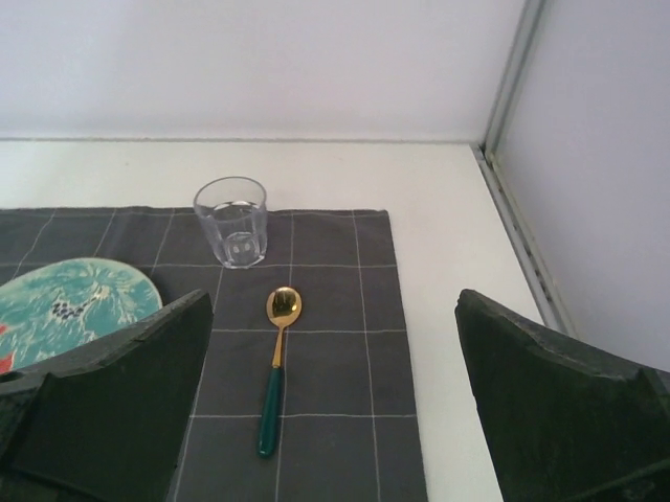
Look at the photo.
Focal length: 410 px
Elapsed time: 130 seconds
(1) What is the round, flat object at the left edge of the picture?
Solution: It is a teal plate with a speckled surface.
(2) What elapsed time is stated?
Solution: 130 seconds
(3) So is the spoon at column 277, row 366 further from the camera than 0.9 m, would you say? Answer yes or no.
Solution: No.
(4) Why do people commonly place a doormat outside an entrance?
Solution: A doormat allows people to wipe dirt and moisture from their shoes before they enter.
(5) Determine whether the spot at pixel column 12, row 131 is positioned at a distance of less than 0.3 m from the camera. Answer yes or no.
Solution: No.
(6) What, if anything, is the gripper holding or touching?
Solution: Nothing.
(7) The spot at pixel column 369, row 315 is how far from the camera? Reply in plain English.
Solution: The spot at pixel column 369, row 315 sits 0.473 m from the camera.
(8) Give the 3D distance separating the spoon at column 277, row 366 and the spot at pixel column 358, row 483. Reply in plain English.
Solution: Between the spoon at column 277, row 366 and the spot at pixel column 358, row 483, the distance is 0.134 m.
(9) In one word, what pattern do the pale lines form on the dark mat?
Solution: Grid
